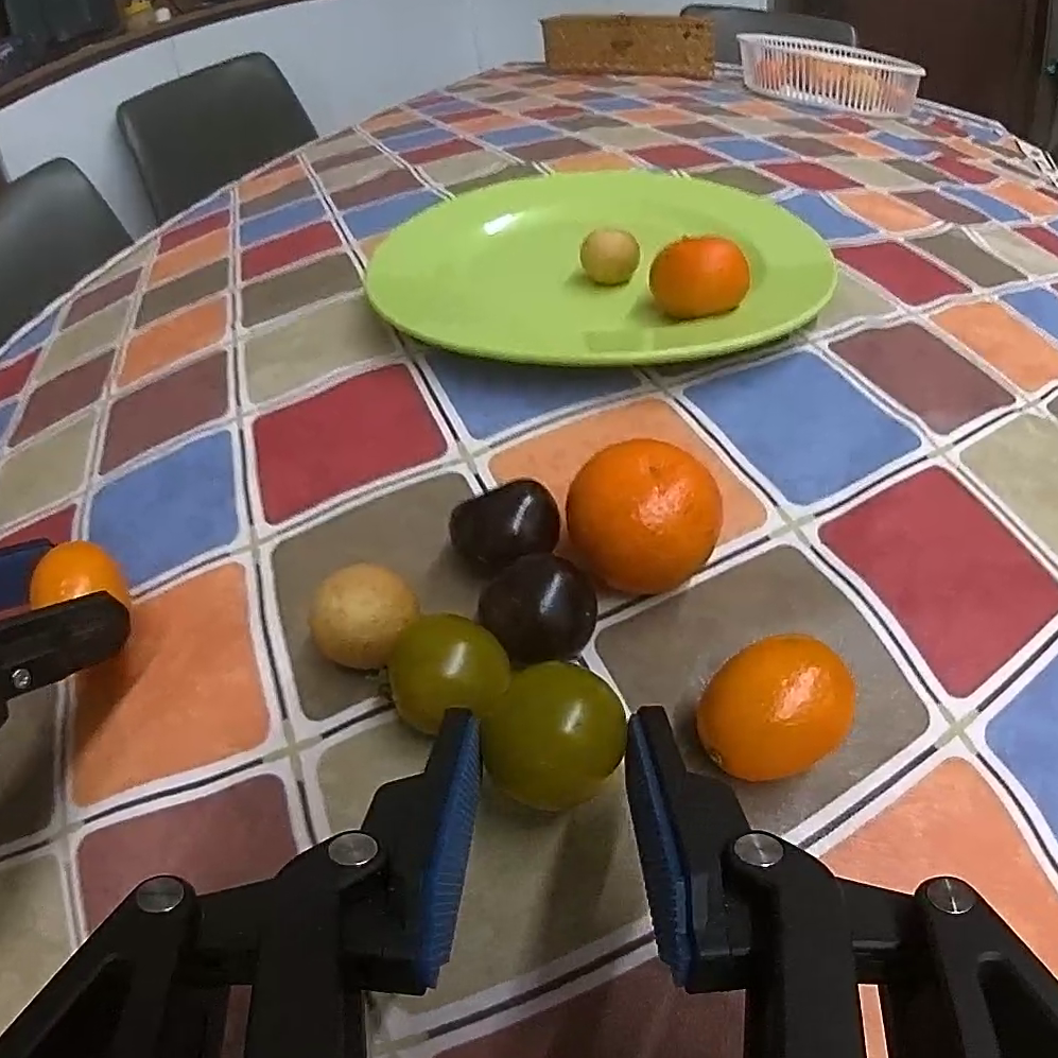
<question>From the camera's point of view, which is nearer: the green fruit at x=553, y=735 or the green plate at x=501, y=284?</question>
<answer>The green fruit</answer>
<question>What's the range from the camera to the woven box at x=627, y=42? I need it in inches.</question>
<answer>29.1 inches</answer>
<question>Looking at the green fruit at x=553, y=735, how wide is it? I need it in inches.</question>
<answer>1.1 inches</answer>
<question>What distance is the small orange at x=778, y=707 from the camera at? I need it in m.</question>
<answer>0.124 metres</answer>
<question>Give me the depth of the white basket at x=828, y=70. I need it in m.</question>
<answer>0.602 metres</answer>
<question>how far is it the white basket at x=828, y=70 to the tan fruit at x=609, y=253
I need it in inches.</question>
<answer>26.0 inches</answer>
